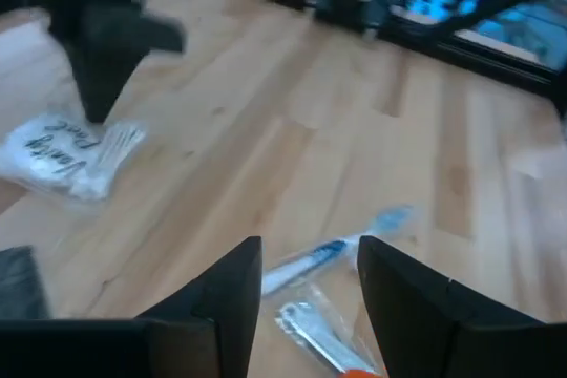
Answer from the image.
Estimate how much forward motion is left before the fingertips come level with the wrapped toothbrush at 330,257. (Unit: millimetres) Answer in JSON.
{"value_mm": 138}

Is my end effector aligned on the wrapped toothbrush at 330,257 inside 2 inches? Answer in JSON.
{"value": false}

